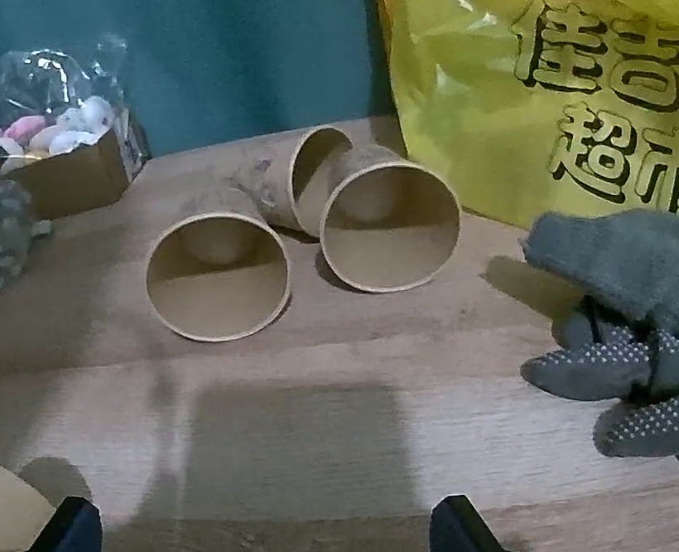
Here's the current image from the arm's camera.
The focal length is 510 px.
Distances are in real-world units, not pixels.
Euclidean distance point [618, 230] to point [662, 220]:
26 millimeters
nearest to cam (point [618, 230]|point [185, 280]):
point [618, 230]
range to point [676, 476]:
158 millimeters
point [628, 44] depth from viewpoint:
250 millimeters
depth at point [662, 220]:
198 millimeters
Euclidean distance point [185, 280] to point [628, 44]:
308 millimeters
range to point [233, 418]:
220 millimeters
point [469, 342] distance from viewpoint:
238 millimeters
